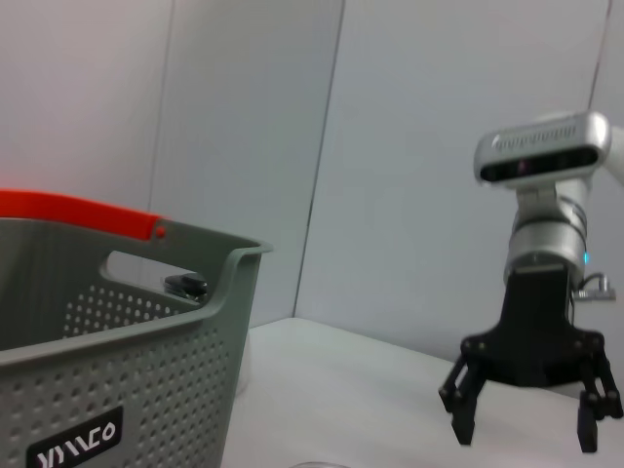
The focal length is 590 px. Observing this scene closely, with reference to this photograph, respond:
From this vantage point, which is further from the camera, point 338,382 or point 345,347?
point 345,347

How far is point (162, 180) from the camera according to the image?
681 millimetres

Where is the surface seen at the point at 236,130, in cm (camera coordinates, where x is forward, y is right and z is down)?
(78.4, -9.1, -14.2)

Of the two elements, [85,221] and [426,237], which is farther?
[426,237]

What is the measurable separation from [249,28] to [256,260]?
0.45 metres

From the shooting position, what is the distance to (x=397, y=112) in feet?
3.12

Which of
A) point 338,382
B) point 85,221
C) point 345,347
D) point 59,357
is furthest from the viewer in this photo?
point 345,347

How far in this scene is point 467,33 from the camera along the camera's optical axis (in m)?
0.91

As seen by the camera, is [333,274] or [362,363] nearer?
[362,363]

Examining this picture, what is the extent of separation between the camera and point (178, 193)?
27.99 inches

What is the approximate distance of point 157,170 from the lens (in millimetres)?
671

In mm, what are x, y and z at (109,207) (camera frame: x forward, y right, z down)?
(518, -170, -27)

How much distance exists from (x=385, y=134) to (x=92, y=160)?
51.2 cm

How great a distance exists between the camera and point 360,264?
99.2 cm

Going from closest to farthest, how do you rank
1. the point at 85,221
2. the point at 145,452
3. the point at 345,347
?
1. the point at 145,452
2. the point at 85,221
3. the point at 345,347

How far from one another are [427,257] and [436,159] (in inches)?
6.15

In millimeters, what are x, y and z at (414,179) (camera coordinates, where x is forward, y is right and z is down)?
(948, 174, -93)

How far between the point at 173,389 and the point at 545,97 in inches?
28.80

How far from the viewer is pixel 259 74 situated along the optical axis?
804 mm

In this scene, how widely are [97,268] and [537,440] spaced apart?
20.05 inches

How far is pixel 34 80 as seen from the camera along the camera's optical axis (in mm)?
518

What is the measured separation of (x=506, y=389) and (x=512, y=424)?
0.13 meters

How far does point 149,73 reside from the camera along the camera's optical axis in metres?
0.63
